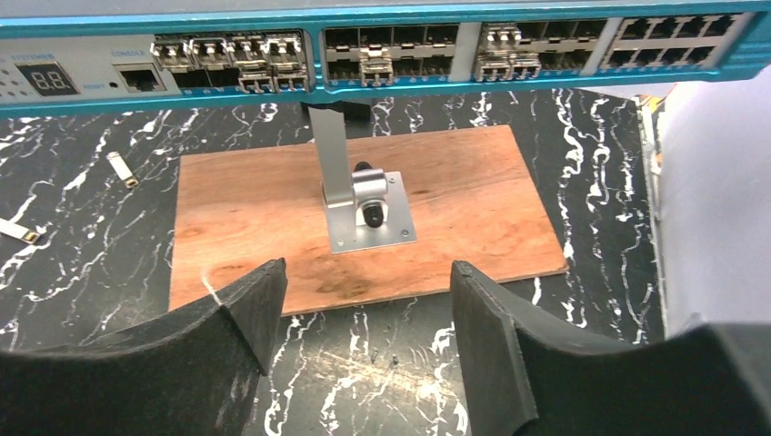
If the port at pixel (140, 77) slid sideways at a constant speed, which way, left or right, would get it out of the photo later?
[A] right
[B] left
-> A
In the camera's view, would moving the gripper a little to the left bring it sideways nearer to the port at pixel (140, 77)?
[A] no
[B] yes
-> B
